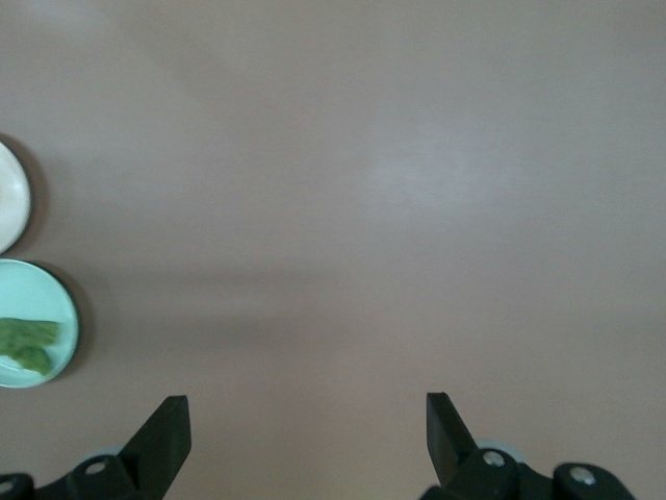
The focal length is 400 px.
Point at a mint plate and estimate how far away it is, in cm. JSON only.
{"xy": [42, 303], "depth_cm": 61.6}
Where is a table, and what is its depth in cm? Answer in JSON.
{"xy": [307, 428], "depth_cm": 63.2}
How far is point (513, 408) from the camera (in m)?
0.618
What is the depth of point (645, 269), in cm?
59.0
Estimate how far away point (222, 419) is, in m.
0.635
